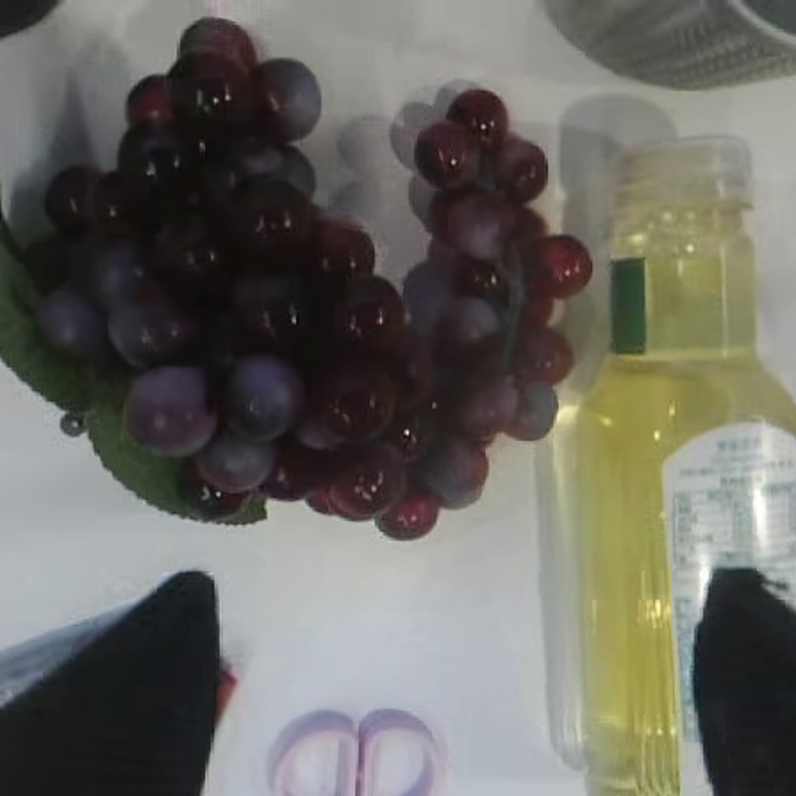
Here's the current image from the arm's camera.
Q1. In the picture from the camera on the wrist, what's the up/down difference between the grape @ column 273, row 295 and the gripper's direction line, in centimetres? Answer in JSON. Use signs: + is down.
A1. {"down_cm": -2.7}

Q2. Moving forward 5.1 cm along where it's aimed, does the hand stay short of the grape @ column 273, row 295? Answer in JSON.
A2. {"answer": true}

Q3. What's the sideways correction so the jaws line up with the grape @ column 273, row 295, in centimetres? Answer in JSON. Use signs: + is right.
A3. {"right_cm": -3.8}

Q4. tool tip to the bottle @ column 686, row 516, distance please
Measure in centimetres. Answer in JSON.
A4. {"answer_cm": 12.7}

